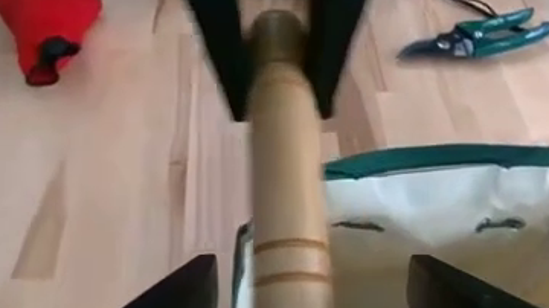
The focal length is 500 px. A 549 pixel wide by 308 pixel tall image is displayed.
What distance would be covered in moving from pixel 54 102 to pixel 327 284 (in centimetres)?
43.3

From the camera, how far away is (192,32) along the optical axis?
52.8 centimetres

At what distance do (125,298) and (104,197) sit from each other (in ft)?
0.30

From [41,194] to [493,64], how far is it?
0.45 meters

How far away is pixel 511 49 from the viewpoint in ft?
1.70

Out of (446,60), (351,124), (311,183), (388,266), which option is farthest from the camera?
(446,60)

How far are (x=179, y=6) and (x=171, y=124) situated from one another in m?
0.17

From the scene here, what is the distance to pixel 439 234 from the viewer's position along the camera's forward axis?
0.27 metres

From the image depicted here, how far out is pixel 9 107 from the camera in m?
0.46

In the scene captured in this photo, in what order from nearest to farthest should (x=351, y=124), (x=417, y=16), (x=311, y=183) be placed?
(x=311, y=183)
(x=351, y=124)
(x=417, y=16)

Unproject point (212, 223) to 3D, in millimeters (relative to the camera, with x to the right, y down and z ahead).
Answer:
(-49, 56, 393)

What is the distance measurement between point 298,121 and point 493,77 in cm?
44.1

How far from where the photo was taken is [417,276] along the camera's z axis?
0.326 feet

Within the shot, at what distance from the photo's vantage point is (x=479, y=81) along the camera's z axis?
49.5 cm

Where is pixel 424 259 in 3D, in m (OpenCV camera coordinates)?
(0.031, 0.022, 0.101)

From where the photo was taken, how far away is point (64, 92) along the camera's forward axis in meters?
0.47

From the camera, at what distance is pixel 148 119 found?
45.7cm

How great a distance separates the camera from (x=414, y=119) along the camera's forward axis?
463 millimetres

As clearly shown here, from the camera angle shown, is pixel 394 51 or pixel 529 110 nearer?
pixel 529 110

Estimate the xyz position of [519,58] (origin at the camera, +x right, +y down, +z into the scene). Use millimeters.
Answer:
(253, -98, 516)

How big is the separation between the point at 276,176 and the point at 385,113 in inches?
14.69

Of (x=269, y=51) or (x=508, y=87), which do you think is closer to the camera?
(x=269, y=51)
